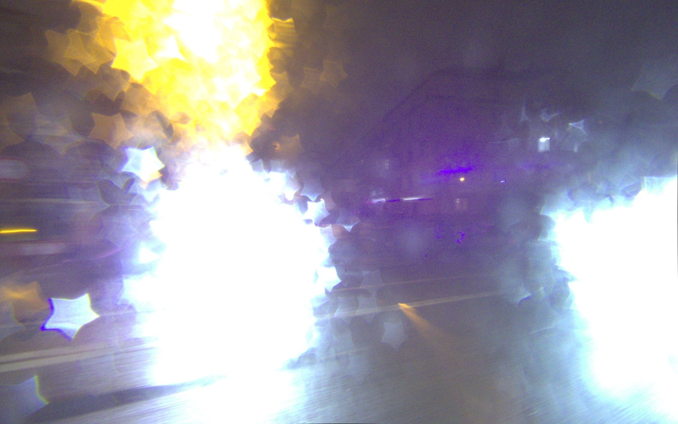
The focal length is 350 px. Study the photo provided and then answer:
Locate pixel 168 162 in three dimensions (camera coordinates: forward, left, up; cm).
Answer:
(2295, 1142, 331)

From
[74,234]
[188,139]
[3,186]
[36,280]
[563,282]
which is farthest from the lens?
[188,139]

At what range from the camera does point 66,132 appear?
9661 millimetres

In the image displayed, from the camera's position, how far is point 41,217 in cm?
930

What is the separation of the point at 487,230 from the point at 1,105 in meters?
24.3

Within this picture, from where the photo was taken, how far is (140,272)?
10037mm

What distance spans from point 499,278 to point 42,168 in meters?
12.2

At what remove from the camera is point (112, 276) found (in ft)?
30.4

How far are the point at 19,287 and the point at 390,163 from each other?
41.4 m

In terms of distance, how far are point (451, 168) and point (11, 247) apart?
34.3m

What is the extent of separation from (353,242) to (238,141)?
520 inches

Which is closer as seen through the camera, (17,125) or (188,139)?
(17,125)

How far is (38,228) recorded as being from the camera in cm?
854

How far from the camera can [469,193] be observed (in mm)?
36410

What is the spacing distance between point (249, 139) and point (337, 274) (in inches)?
734

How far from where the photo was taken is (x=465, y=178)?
36.6m

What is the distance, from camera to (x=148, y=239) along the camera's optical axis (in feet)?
33.4

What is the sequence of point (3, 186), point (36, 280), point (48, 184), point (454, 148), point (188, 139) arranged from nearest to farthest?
point (36, 280)
point (48, 184)
point (3, 186)
point (188, 139)
point (454, 148)

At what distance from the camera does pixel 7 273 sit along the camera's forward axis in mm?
7858

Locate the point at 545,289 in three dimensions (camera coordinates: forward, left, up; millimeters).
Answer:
(7042, -4119, -1448)

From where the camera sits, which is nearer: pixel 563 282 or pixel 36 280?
pixel 563 282

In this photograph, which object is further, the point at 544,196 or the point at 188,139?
the point at 544,196

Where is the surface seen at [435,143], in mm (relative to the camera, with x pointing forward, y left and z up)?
(35622, -9625, 6952)
